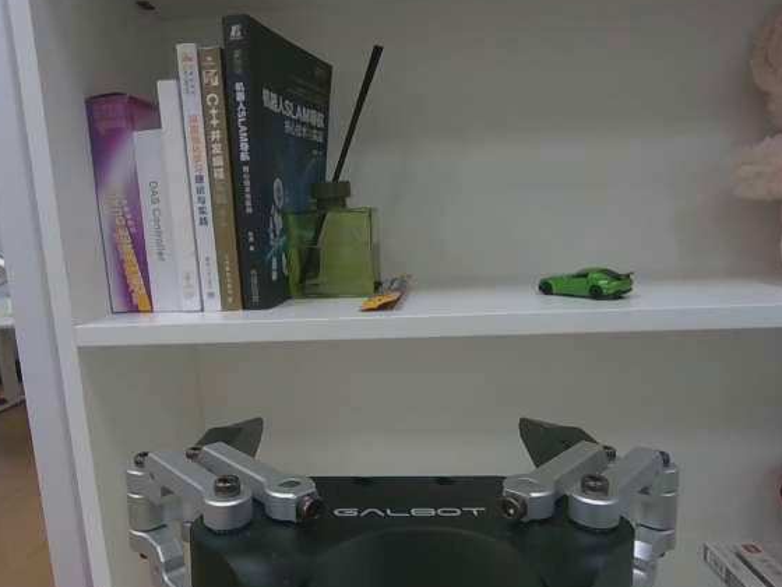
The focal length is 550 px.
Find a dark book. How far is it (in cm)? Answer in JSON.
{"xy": [279, 84], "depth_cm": 53.1}
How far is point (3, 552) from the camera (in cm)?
201.0
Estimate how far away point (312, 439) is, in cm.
72.6
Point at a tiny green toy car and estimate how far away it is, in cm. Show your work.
Location: (595, 281)
Opposite edges: (539, 283), (631, 283)
Apparent span = 631 − 539 = 92 px
True span ≈ 7.8 cm
Distance from the camera = focal length × true span ÷ apparent span = 550 × 7.8 ÷ 92 = 46.6 cm
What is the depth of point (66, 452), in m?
0.76
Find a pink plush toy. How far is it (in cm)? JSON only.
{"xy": [772, 168], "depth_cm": 51.1}
